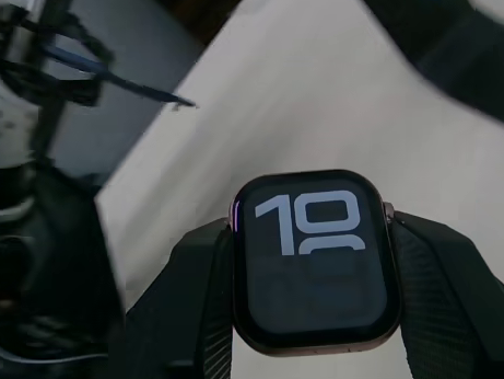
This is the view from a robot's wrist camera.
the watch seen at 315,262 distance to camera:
3.4 inches
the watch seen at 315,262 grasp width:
1.3 inches
